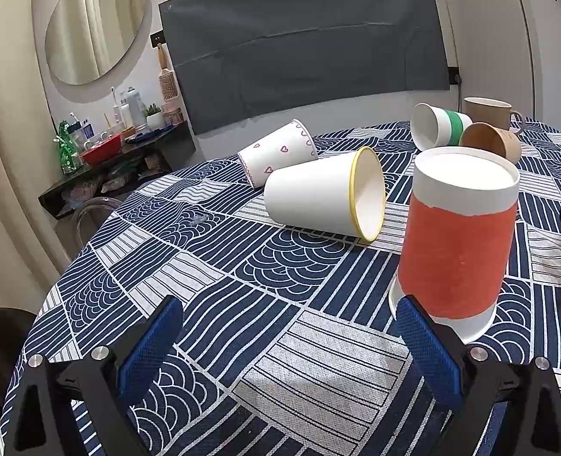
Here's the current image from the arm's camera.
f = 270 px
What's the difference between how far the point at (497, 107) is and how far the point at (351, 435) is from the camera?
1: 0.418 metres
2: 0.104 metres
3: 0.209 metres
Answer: 3: 0.209 metres
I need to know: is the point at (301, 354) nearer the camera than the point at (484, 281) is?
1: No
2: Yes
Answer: 1: No
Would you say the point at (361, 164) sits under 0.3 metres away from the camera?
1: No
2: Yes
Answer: 2: Yes
